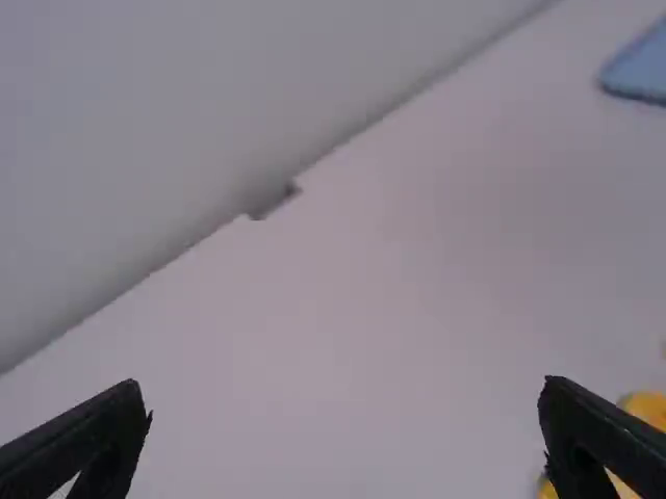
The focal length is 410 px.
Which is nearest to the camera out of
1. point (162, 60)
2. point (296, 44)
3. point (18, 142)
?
point (18, 142)

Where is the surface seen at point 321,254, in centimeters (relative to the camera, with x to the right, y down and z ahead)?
(-2.0, 0.1, 39.1)

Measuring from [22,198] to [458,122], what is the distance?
1.480ft

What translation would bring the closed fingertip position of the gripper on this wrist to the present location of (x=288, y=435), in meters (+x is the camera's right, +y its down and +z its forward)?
(-0.037, 0.091, 0.185)

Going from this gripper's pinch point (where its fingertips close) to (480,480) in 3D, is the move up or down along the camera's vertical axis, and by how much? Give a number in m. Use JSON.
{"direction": "down", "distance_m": 0.099}

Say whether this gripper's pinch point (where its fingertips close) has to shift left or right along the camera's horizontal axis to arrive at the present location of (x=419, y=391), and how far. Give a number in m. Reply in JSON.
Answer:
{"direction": "right", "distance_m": 0.053}

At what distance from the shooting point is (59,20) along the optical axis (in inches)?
12.21

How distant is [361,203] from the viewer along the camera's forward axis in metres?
0.427

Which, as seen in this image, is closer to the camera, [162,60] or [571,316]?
[571,316]

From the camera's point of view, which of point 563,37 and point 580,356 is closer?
point 580,356

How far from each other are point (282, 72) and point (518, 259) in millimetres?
311

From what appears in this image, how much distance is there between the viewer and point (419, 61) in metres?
0.552

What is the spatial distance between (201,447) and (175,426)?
0.101ft

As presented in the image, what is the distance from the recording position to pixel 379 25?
19.12 inches

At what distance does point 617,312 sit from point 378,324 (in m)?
0.170

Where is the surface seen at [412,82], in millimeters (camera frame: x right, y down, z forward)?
(98, -237, 562)

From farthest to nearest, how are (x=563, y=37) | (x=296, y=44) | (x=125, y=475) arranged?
(x=563, y=37), (x=296, y=44), (x=125, y=475)

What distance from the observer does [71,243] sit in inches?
15.38

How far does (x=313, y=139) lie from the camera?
507 mm

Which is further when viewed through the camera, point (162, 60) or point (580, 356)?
point (162, 60)

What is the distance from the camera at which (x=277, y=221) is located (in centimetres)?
44.0

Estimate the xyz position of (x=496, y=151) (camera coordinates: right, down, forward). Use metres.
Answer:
(0.165, -0.109, 0.430)

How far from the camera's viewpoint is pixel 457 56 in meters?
0.591

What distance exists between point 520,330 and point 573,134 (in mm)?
247

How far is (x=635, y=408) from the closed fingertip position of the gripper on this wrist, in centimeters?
20.8

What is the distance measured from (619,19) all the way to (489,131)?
30.2 cm

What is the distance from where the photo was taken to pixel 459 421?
0.260 meters
